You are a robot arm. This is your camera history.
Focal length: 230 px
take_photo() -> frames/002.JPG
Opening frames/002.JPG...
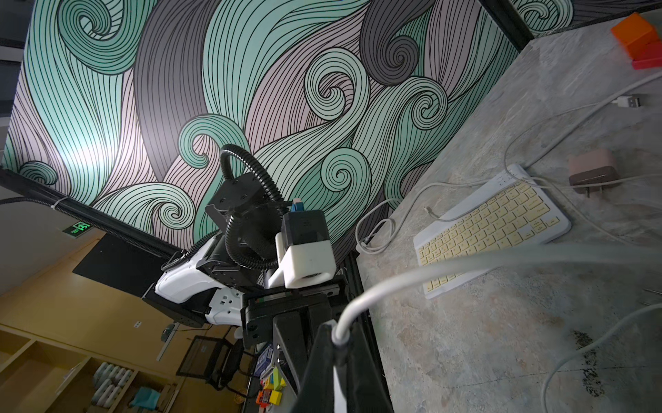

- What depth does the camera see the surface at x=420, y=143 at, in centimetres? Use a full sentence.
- The surface at x=420, y=143 is at a depth of 67.6 cm.
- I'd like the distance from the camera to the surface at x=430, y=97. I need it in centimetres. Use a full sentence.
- The distance between the lens and the surface at x=430, y=97 is 63.0 cm.
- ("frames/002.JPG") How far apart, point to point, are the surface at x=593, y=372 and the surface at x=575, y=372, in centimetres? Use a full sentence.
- Going straight from the surface at x=593, y=372 to the surface at x=575, y=372 covers 1.3 cm.
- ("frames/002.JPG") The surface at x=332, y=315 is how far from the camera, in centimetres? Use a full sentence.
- Seen from the camera, the surface at x=332, y=315 lies at a depth of 20.4 cm.
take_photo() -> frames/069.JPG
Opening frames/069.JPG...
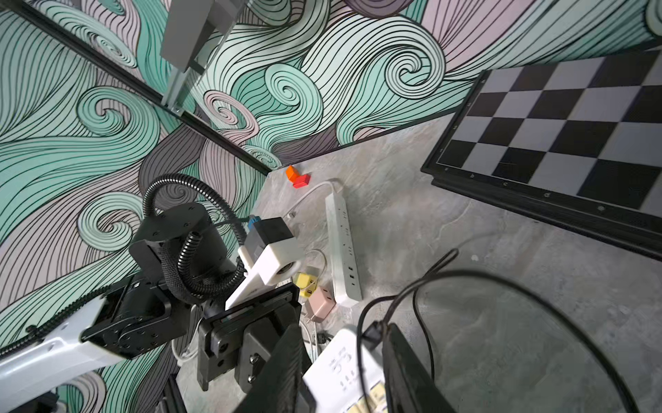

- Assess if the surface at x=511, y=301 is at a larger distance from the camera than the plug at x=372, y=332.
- yes
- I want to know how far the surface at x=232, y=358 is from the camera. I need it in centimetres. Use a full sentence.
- Measured from the camera, the surface at x=232, y=358 is 21.4 cm away.
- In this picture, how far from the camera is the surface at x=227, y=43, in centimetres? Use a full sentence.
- From the lens, the surface at x=227, y=43 is about 51.5 cm away.
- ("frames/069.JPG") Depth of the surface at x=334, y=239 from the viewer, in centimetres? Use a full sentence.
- Relative to the camera, the surface at x=334, y=239 sits at a depth of 42.9 cm.
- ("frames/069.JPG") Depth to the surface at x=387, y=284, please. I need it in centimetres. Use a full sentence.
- The distance between the lens and the surface at x=387, y=284 is 36.4 cm.
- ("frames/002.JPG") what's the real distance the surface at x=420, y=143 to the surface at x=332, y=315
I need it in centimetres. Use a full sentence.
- The direct distance between the surface at x=420, y=143 and the surface at x=332, y=315 works out to 59.1 cm.
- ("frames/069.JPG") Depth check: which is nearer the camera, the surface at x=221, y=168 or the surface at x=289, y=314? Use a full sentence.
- Checking the surface at x=221, y=168 against the surface at x=289, y=314, the one with less depth is the surface at x=289, y=314.
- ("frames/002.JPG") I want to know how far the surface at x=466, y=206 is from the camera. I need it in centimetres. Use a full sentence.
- The surface at x=466, y=206 sits 45.9 cm from the camera.
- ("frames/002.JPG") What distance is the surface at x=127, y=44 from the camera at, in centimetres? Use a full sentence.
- The surface at x=127, y=44 lies at roughly 53.5 cm from the camera.
